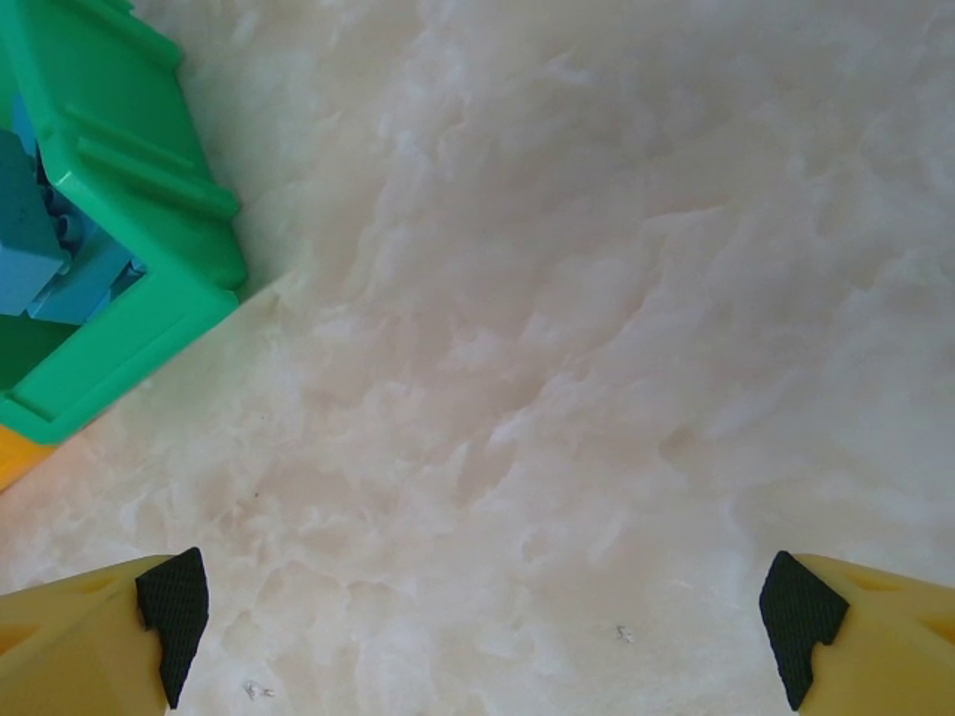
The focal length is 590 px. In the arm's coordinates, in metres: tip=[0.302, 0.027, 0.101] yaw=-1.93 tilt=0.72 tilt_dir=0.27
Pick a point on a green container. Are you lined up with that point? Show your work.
Green container: pixel (91, 70)
Spot straight below the gripper: (620, 511)
Gap right in the picture ≈ -0.180 m
Gap up in the picture ≈ 0.161 m
Picture right, in the arm's axes = (cos(yaw), sin(yaw)) = (cos(-1.93), sin(-1.93)) = (-0.352, -0.936)
Picture up, in the arm's axes = (-sin(yaw), cos(yaw)) = (0.936, -0.352)
Move = gap right * picture right + gap up * picture up = -0.180 * (-0.352, -0.936) + 0.161 * (0.936, -0.352) = (0.214, 0.112) m
New position = tip + move = (0.302, 0.027) + (0.214, 0.112) = (0.516, 0.139) m
Length of the move = sqrt(0.214^2 + 0.112^2) = 0.242 m
Lined up (within 0.02 m)? 0.242 >= 0.02, so no
